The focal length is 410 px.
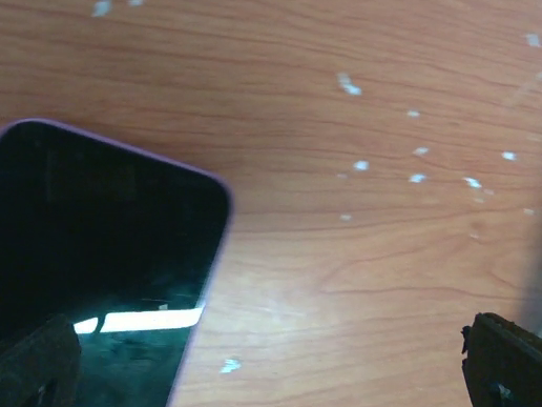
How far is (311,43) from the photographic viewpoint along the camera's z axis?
147 mm

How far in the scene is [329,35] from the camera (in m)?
0.15

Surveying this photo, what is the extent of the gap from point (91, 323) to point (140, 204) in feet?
0.12

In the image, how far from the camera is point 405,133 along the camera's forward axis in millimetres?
170

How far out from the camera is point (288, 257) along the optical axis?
0.16 metres

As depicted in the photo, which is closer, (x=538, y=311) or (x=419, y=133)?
(x=419, y=133)

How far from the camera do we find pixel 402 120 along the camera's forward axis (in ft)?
0.55

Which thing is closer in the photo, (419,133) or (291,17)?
(291,17)

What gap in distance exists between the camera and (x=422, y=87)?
0.17 m

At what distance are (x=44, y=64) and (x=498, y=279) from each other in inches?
8.48

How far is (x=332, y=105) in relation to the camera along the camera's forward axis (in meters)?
0.15

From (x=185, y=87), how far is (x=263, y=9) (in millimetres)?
39

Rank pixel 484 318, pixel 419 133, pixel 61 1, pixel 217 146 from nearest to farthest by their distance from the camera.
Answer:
pixel 484 318 < pixel 61 1 < pixel 217 146 < pixel 419 133

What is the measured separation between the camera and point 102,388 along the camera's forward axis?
126 mm

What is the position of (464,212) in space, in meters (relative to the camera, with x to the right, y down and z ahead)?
(0.090, 0.004, 0.191)

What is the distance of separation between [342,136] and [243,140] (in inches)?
1.61

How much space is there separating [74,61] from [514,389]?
0.441ft

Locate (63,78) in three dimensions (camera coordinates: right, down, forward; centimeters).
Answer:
(-6.1, -3.7, 11.8)

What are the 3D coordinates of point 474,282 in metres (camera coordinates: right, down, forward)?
(0.098, 0.038, 0.200)

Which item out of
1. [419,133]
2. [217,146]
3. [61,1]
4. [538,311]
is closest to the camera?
[61,1]

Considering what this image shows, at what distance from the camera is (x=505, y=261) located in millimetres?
207

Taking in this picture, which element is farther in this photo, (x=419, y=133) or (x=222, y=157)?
(x=419, y=133)

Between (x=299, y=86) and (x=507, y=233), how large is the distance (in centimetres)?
13.4
